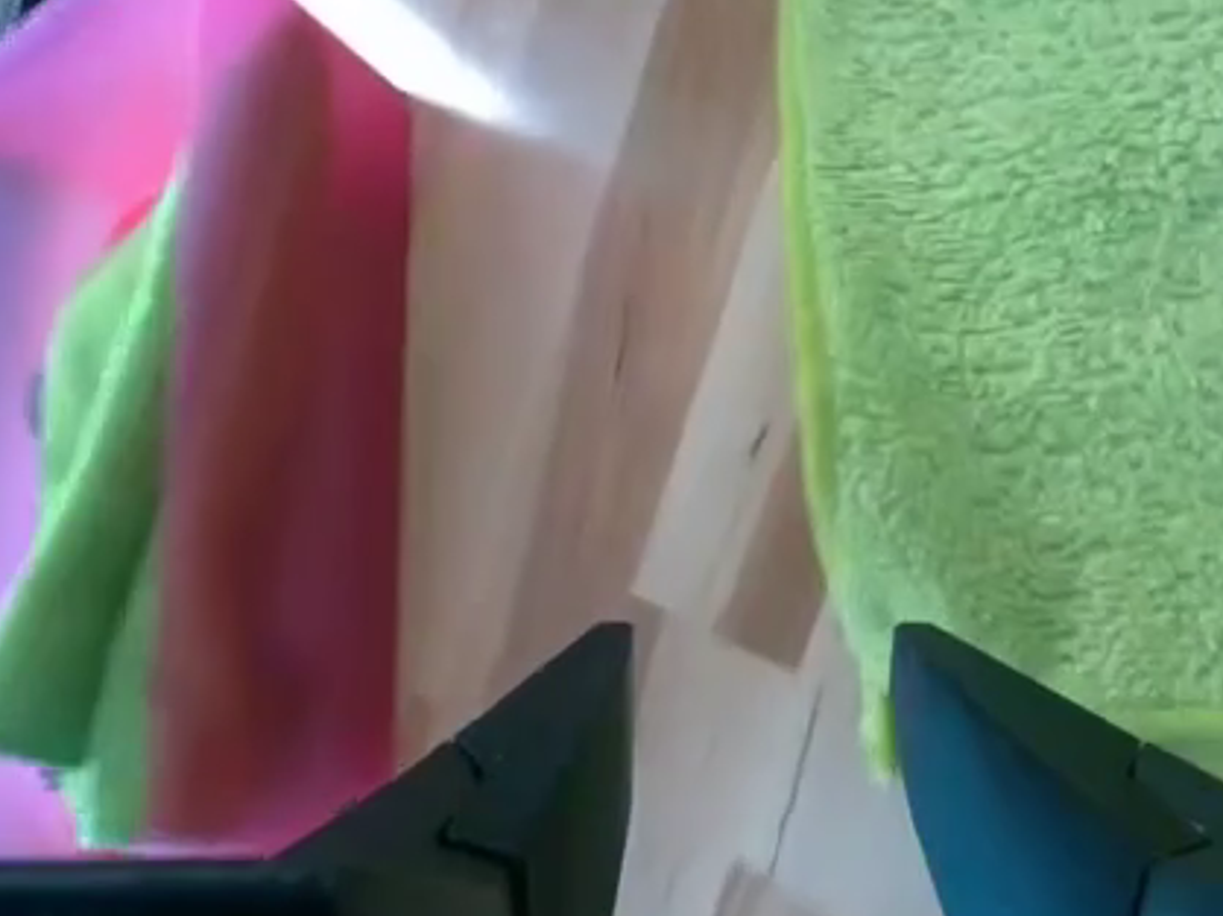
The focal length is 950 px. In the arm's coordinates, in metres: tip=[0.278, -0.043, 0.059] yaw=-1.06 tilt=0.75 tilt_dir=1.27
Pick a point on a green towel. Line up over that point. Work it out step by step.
Green towel: at (1206, 203)
Where the gripper would land: (953, 669)
Error right in the image ≈ 0.045 m
Error up in the image ≈ 0.072 m
Image right, in the arm's axes = (cos(yaw), sin(yaw)) = (cos(-1.06), sin(-1.06)) = (0.489, -0.872)
Image up, in the arm's axes = (-sin(yaw), cos(yaw)) = (0.872, 0.489)
Move = error right * image right + error up * image up = 0.045 * (0.489, -0.872) + 0.072 * (0.872, 0.489) = (0.085, -0.004) m
Goal = tip + move = (0.278, -0.043) + (0.085, -0.004) = (0.363, -0.047) m
Distance to move = sqrt(0.085^2 + (-0.004)^2) = 0.085 m
Lined up before the move (within 0.02 m)? 0.085 >= 0.02, so no
